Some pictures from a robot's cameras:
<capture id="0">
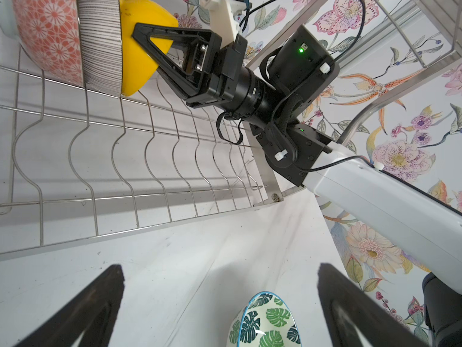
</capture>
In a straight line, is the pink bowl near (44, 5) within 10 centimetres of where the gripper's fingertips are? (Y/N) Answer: N
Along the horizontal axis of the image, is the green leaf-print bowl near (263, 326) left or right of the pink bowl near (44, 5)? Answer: right
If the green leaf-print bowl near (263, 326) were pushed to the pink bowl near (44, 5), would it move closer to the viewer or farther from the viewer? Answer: closer
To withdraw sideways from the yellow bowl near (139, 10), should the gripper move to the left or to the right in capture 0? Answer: right
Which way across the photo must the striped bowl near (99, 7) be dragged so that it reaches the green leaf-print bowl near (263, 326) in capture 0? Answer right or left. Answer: right
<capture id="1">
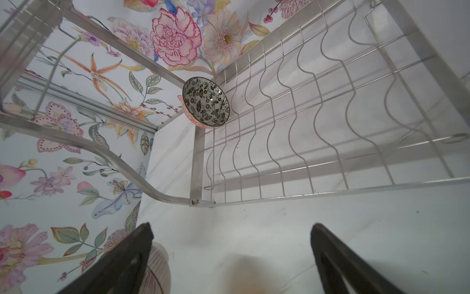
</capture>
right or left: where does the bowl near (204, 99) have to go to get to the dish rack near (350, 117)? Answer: right
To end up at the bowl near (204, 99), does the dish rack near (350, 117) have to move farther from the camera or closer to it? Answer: farther
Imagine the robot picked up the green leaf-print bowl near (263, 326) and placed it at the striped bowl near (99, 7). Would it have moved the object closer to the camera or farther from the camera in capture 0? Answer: closer
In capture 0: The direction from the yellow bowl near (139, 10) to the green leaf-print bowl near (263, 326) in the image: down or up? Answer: down
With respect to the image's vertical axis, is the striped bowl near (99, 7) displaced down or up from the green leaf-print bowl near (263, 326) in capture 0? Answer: up
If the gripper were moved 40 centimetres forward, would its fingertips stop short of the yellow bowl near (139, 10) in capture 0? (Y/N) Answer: N
